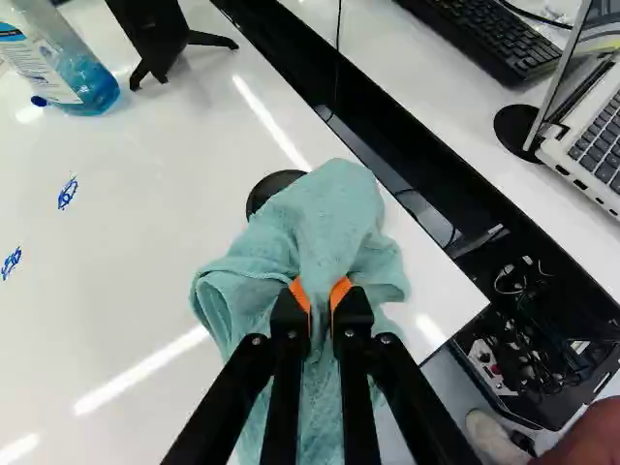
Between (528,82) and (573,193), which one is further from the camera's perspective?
(528,82)

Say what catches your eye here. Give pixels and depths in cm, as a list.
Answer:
- monitor stand [160,40]: 22.6 cm
- towel [334,207]: 19.8 cm

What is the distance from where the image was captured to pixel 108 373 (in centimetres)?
18.3

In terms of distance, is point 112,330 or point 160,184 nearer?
point 112,330

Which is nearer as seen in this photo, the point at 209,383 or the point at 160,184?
the point at 209,383

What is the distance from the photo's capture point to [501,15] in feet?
1.035

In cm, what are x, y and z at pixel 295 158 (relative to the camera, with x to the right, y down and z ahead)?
(-2.6, -9.4, 26.1)

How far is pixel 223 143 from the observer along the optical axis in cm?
26.7

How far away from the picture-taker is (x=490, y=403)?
806mm

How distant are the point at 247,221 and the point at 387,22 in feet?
1.195

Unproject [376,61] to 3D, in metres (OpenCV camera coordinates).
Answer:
(0.077, -0.242, 0.307)

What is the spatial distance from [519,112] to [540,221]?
146mm

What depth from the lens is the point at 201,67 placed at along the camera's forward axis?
0.312 meters

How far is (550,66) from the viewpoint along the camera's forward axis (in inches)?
11.24

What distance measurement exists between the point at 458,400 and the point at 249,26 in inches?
47.80

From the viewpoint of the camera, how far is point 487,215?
260 mm

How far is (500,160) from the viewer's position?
0.253m

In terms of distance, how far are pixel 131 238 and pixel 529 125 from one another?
455mm
